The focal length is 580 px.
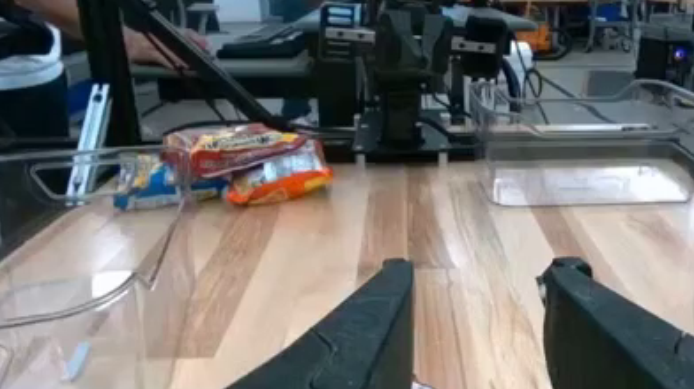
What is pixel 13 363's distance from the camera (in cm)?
40.1

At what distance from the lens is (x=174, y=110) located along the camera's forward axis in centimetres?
113.6

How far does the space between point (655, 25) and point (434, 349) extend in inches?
199.74

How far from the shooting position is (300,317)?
0.431 meters

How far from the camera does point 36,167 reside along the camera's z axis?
0.755 metres

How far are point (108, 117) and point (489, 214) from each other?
1.663ft

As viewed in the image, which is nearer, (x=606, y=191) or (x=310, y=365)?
(x=310, y=365)

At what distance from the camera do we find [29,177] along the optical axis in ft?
2.434

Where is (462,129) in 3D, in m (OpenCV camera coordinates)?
(0.168, -0.093, 0.809)

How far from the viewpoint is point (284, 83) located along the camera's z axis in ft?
3.814

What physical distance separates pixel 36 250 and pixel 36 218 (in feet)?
0.278

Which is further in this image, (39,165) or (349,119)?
(349,119)

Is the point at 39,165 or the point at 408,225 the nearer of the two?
the point at 408,225

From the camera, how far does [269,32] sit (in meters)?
1.303

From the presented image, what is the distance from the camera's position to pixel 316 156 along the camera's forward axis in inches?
25.84

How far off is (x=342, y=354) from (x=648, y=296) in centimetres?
42.5

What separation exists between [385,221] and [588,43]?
4.958 meters

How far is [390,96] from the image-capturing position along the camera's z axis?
29.12 inches

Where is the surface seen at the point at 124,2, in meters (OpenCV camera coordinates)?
(-0.269, -0.236, 0.738)

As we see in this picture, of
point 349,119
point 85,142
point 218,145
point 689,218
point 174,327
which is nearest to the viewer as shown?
point 174,327

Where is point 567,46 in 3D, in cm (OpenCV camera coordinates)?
(196.6, -131.8, 488.2)

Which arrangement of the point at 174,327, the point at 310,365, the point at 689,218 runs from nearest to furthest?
the point at 310,365 → the point at 174,327 → the point at 689,218

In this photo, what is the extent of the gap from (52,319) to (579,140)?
0.601m
